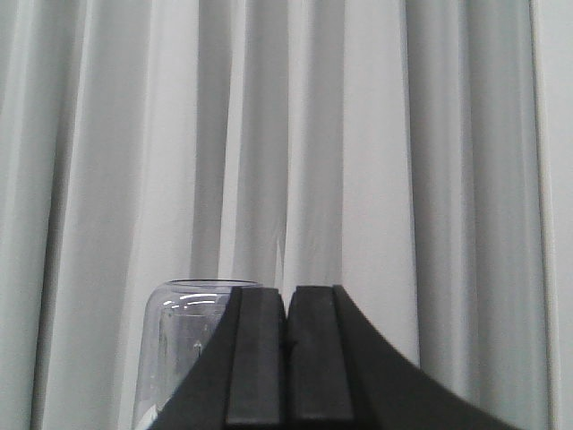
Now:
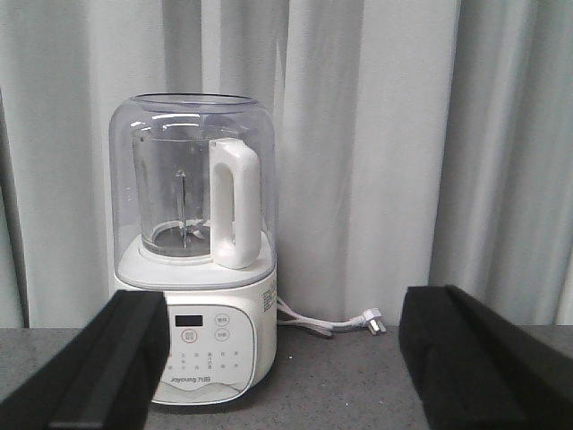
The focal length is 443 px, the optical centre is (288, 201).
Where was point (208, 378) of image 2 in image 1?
out of view
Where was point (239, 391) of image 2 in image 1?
out of view
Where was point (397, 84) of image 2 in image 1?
[374, 272]
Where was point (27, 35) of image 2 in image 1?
[88, 238]
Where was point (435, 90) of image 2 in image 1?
[404, 277]
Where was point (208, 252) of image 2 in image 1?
hidden
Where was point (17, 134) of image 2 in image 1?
[64, 315]
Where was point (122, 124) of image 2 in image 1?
[156, 303]
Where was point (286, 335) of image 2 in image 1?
out of view
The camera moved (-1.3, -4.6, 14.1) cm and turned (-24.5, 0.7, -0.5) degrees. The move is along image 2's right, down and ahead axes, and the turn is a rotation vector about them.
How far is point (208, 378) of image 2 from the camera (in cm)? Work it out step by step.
Match in image 1: out of view, so can't triangulate
Depth ≈ 51.7 cm
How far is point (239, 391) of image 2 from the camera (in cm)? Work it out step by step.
Match in image 1: out of view, so can't triangulate
Depth ≈ 52.7 cm
